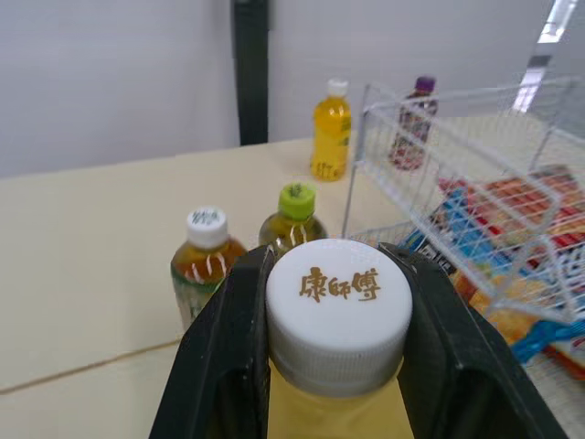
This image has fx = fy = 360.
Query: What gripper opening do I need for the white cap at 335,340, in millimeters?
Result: 28 millimeters
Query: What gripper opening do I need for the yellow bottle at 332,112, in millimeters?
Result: 55 millimeters
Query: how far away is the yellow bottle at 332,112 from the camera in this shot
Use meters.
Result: 0.531 meters
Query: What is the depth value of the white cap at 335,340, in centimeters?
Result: 6.6 centimeters
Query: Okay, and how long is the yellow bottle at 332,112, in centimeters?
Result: 15.6 centimeters
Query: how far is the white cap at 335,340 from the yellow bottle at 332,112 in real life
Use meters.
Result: 0.501 meters
